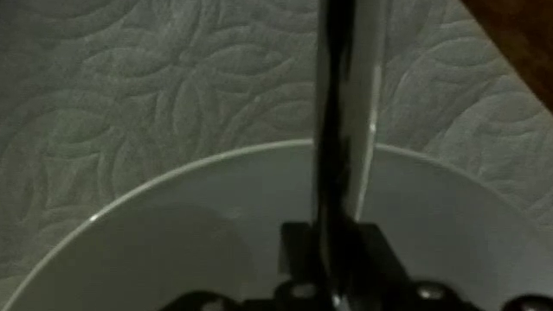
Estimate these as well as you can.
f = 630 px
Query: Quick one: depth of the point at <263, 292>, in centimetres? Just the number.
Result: 22
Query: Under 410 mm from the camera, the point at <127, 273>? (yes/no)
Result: Yes.
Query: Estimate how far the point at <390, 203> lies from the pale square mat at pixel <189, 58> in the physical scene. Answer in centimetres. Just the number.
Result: 8
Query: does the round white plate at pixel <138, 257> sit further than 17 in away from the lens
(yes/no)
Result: No.
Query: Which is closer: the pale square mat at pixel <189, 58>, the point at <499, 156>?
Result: pale square mat at pixel <189, 58>
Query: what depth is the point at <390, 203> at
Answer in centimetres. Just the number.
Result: 20
